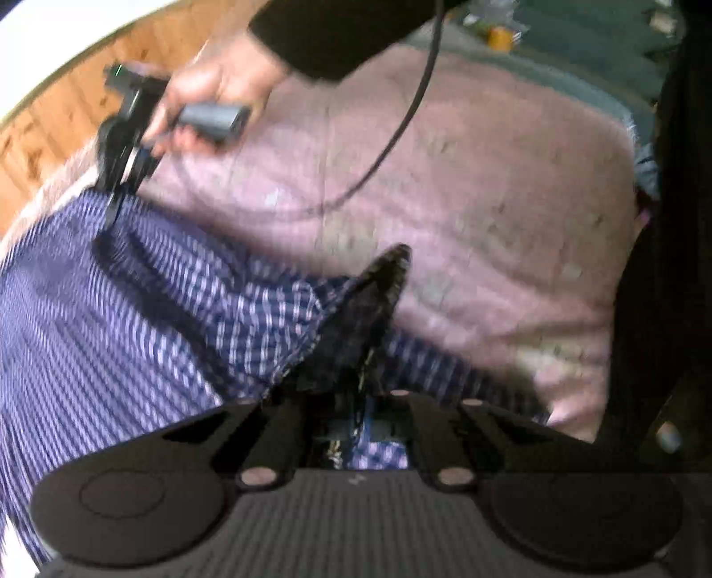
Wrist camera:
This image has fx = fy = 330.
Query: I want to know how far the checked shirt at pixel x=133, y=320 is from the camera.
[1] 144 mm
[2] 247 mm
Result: 2
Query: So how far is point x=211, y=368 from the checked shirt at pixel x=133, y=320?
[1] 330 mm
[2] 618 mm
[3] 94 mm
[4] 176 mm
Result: 3
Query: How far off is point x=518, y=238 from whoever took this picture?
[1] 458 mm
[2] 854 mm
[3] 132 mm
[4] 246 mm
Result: 4
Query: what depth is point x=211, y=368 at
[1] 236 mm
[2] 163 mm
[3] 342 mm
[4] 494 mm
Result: 1
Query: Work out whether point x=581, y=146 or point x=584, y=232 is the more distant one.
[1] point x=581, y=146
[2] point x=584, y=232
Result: 1
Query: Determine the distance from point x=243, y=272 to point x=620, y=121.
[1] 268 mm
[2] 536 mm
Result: 2
